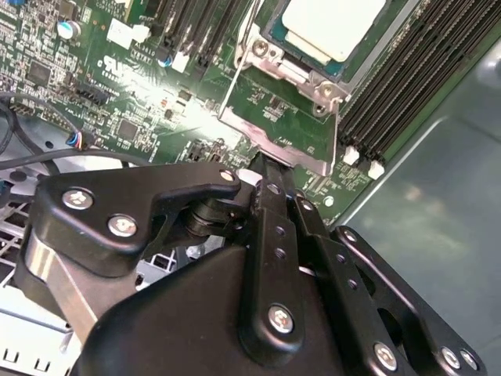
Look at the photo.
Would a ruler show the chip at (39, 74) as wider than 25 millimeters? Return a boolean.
False
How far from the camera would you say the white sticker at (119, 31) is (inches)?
6.8 inches
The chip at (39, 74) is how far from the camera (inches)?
7.2 inches
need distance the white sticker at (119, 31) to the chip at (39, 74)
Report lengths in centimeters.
5.7 centimeters
